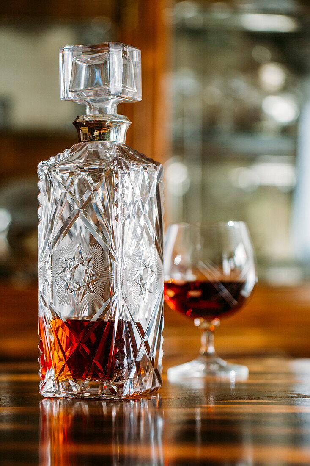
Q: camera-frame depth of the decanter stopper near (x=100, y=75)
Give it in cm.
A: About 65.4 centimetres from the camera.
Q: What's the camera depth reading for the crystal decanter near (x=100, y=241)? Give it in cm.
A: About 63.6 centimetres from the camera.
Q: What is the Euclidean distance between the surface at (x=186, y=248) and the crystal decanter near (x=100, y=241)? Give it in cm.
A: Approximately 19.4 centimetres.
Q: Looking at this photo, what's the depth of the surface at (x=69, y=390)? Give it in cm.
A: Roughly 63.5 centimetres from the viewpoint.
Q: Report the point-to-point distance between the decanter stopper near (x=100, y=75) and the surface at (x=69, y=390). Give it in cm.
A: Roughly 22.9 centimetres in a straight line.
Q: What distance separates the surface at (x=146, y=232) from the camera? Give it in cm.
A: I'd estimate 65.8 centimetres.
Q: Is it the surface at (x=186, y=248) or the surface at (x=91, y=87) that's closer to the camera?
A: The surface at (x=91, y=87) is nearer.
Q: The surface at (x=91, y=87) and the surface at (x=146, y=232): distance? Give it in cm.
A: Approximately 11.3 centimetres.
